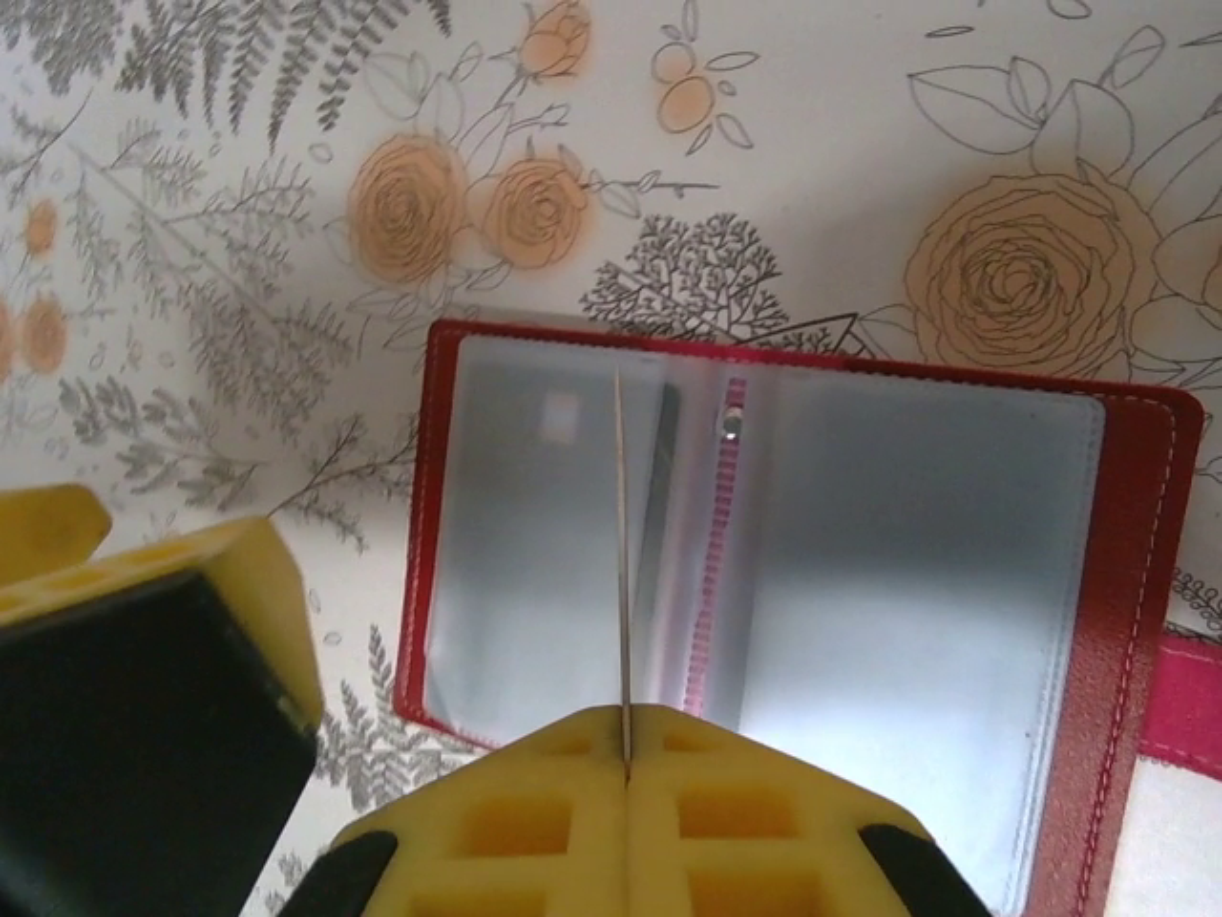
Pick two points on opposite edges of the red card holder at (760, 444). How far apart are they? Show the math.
Actual size ≈ 16.4 cm
Edges: (407, 584), (1152, 658)
Apparent size = √((1152 − 407)² + (658 − 584)²) = 749 px
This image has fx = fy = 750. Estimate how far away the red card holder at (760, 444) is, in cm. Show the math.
Distance from the camera = focal length × actual size ÷ apparent size = 750 × 16.4 ÷ 749 = 16.4 cm
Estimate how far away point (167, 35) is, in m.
0.237
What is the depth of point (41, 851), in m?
0.084
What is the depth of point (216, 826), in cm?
10.1
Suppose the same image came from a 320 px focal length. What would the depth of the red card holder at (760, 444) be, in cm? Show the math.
Distance from the camera = focal length × actual size ÷ apparent size = 320 × 16.4 ÷ 749 = 7.0 cm
